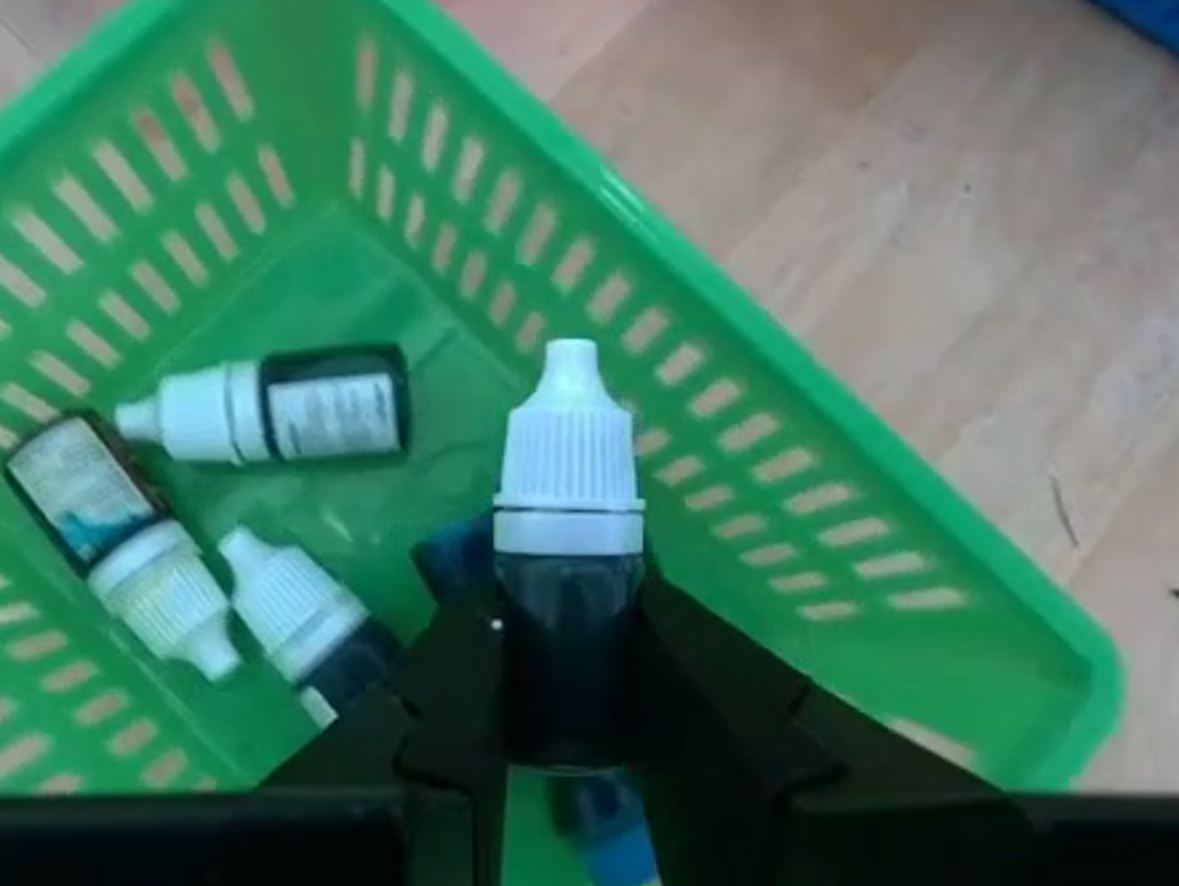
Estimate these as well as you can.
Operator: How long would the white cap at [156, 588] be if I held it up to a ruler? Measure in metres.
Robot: ~0.026 m
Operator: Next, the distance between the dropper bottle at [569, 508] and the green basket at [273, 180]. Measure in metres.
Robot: ~0.091 m
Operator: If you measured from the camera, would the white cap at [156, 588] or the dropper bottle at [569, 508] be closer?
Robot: the dropper bottle
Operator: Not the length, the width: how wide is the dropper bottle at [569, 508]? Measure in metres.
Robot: ~0.016 m
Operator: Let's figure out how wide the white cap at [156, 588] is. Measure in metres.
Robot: ~0.015 m
